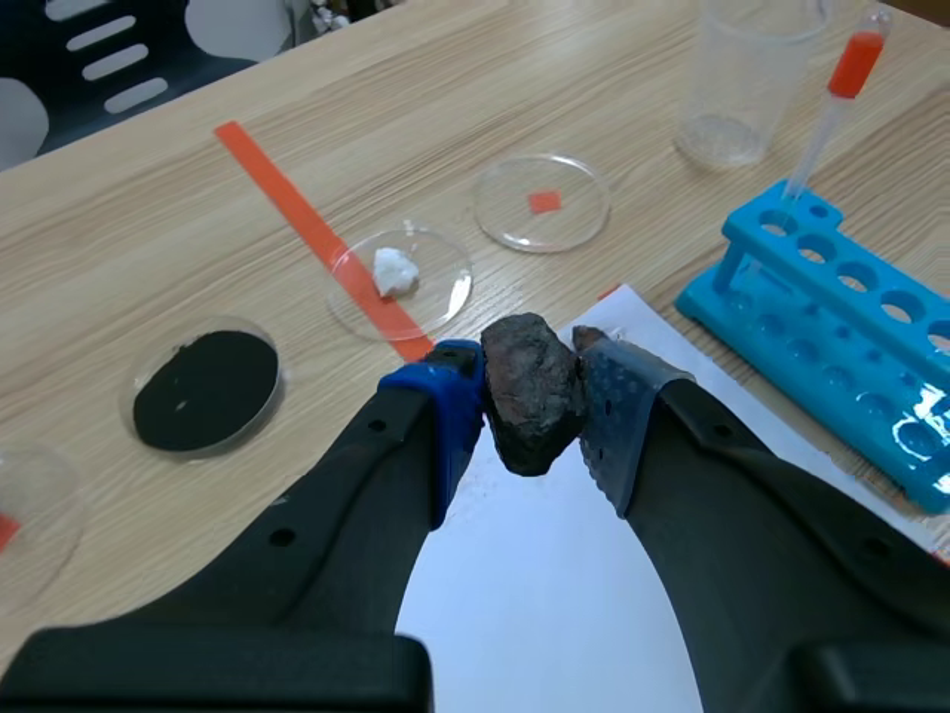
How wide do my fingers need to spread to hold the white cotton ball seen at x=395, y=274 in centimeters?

about 2.6 cm

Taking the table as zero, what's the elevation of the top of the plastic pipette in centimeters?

about 16.2 cm

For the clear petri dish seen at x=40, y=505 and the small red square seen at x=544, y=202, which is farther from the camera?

the small red square

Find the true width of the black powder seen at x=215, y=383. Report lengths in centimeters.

about 8.2 cm

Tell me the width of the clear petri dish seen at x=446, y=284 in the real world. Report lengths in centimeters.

about 9.2 cm

